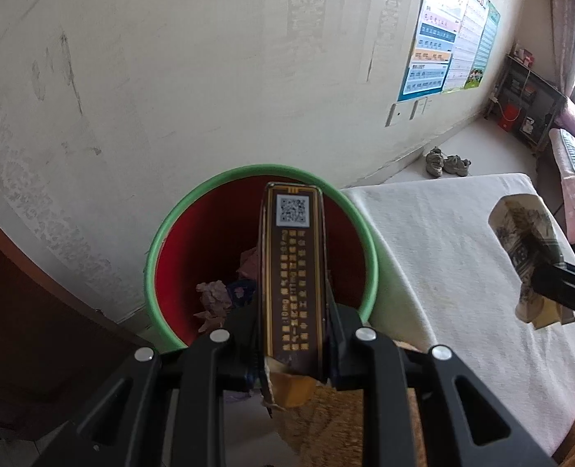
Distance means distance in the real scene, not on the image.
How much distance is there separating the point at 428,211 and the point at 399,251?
0.097 m

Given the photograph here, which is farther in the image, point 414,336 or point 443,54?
point 443,54

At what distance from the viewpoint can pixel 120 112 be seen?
10.32 inches

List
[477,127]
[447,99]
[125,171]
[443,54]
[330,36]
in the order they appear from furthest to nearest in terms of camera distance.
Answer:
[477,127] → [447,99] → [443,54] → [330,36] → [125,171]

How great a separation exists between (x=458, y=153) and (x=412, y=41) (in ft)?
3.311

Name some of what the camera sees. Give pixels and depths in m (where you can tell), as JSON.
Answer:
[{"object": "cup", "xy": [531, 253]}, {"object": "dark brown cigarette box", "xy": [293, 270], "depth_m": 0.084}, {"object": "stained cream wall", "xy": [213, 68], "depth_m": 0.306}]

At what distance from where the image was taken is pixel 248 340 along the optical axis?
78 mm

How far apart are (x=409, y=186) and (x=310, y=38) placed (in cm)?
31.5

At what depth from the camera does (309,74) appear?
0.421 metres

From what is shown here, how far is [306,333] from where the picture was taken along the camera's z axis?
7.6cm

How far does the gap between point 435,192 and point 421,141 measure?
892 millimetres

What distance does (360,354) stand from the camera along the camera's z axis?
0.071 meters

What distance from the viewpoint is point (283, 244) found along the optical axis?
0.087 metres

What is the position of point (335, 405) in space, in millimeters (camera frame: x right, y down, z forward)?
(32, 118, 142)

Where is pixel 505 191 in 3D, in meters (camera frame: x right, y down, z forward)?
(0.449, -0.083, 0.374)

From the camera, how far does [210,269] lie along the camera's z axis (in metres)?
0.376

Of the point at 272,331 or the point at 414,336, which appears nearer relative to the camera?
the point at 272,331

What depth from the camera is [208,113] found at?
36.0cm
